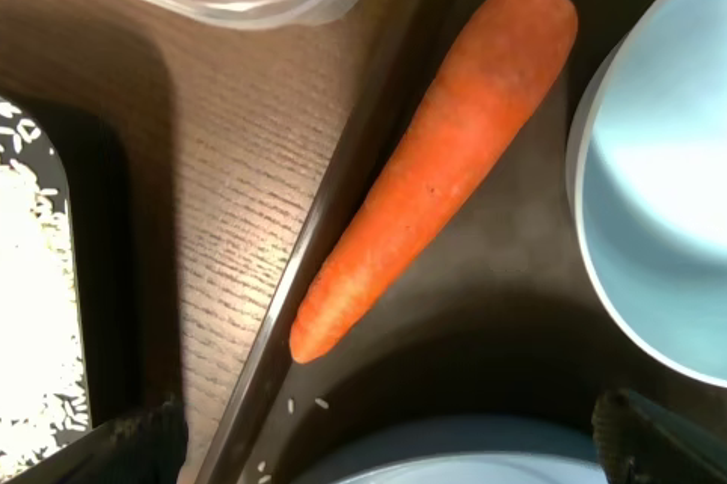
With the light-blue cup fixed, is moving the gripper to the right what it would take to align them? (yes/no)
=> yes
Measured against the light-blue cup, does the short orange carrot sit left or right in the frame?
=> left
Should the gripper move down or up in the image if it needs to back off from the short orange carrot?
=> down
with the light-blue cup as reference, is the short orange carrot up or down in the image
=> up
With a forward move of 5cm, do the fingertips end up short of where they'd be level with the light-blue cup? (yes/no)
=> yes
